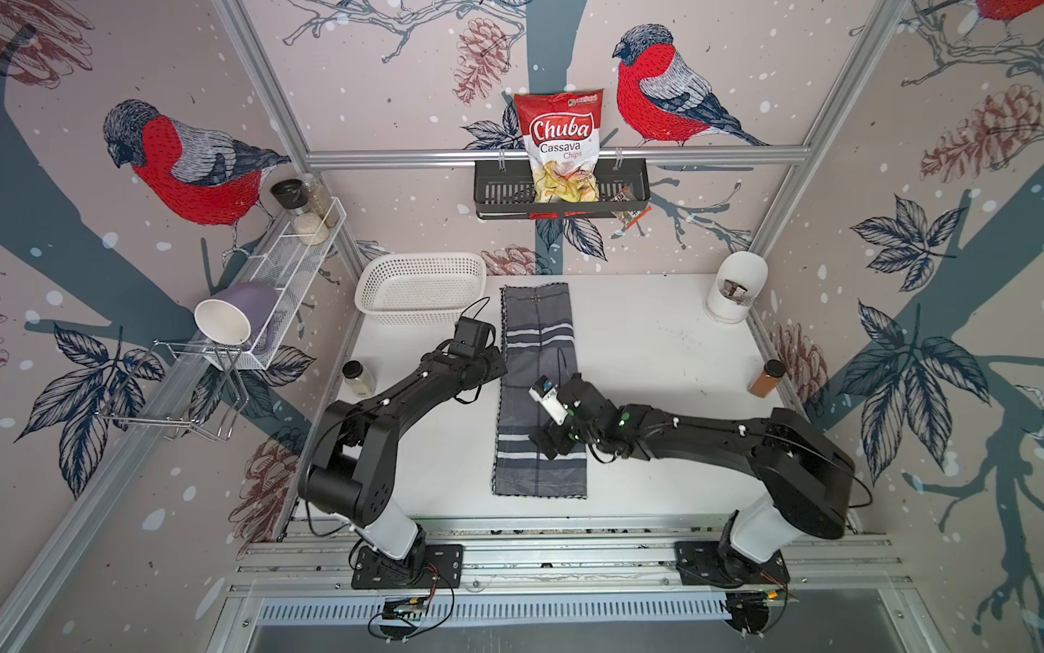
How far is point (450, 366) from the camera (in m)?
0.657
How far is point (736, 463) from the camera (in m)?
0.497
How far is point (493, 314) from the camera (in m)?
1.156
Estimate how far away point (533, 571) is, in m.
0.752
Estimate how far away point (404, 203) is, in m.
1.084
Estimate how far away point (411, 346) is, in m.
1.097
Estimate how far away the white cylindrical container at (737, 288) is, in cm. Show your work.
Edge pixels: (722, 323), (752, 253)
Real size ≈ 20.1 cm
Size in pixels = √((752 - 722)² + (323 - 253)²) = 76 px
Focal length ≈ 400 px
Distance = focal length × real size / size in pixels = 400 × 20.1 / 76 = 105.8 cm
